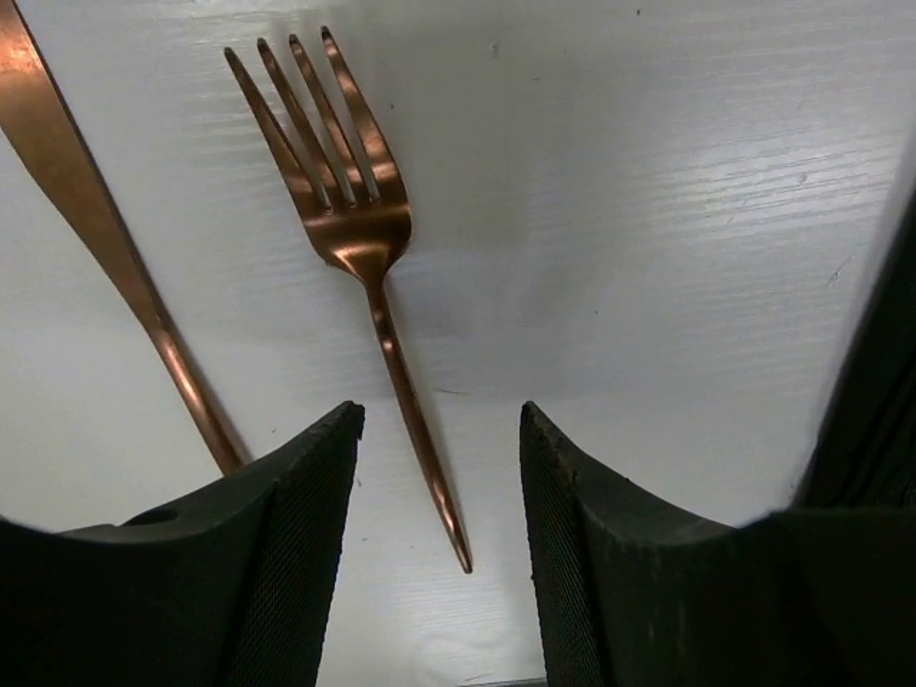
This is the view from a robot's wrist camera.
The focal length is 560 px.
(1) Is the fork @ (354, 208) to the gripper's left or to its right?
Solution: left
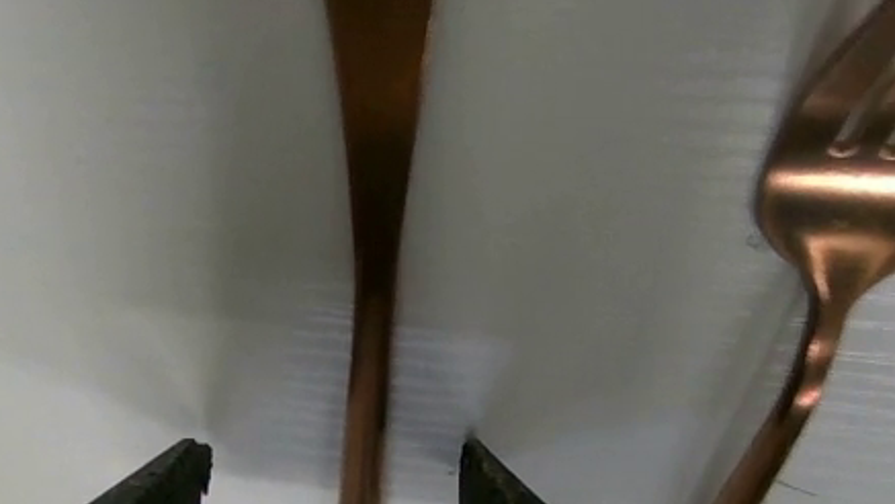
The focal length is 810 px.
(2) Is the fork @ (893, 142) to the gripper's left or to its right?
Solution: right
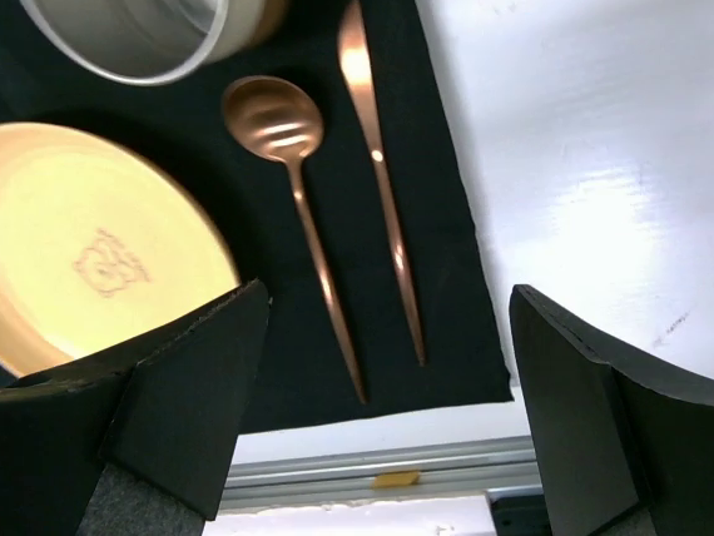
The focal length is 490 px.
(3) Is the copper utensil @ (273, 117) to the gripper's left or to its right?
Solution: left
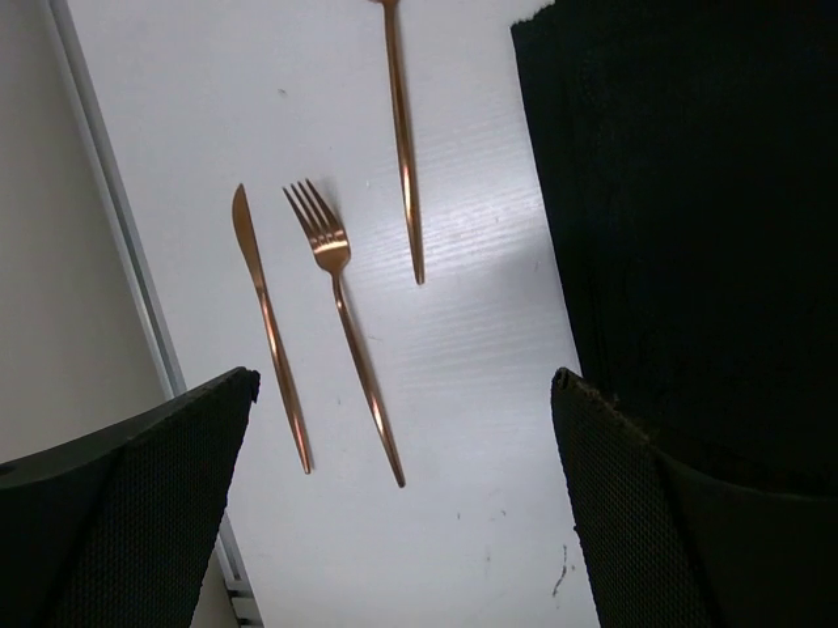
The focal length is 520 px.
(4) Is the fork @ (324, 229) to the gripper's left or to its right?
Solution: left
